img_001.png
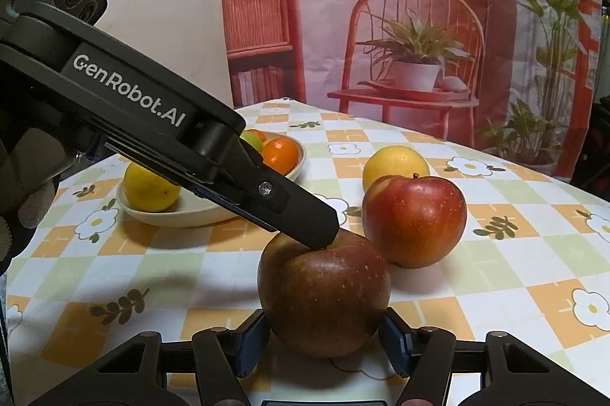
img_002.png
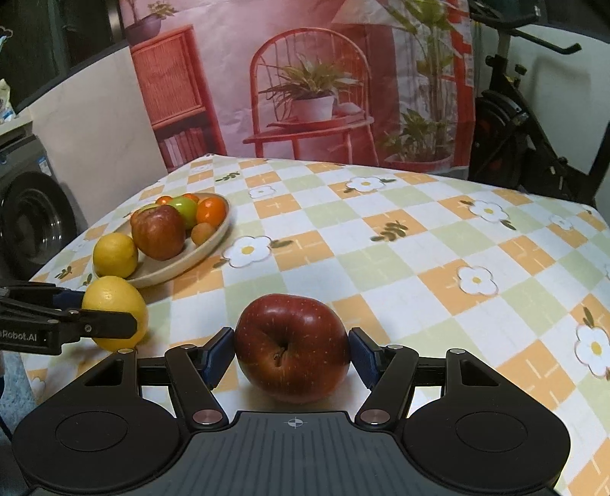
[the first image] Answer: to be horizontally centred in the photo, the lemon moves right.
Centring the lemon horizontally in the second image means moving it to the right.
